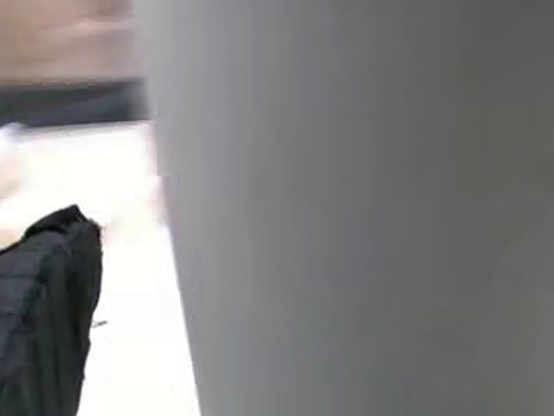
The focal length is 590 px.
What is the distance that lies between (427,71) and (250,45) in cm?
1.5

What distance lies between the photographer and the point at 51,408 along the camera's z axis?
7.0cm

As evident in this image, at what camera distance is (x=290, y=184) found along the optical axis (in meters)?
0.052

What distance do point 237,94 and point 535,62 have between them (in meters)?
0.023

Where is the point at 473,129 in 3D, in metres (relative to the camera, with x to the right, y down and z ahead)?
(0.014, -0.006, 0.044)

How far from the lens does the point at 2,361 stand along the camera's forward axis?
61mm

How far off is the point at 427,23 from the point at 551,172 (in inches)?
0.62

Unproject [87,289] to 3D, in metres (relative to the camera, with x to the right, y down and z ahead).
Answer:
(-0.030, 0.013, 0.090)

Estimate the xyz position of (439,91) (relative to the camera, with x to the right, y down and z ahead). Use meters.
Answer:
(0.011, -0.008, 0.043)

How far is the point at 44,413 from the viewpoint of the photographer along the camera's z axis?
0.068 metres

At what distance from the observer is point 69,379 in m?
0.076

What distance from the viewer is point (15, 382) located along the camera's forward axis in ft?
0.199

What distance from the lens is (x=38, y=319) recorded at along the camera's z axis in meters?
0.069

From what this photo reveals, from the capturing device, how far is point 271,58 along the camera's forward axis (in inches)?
1.90

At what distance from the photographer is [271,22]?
1.85 inches
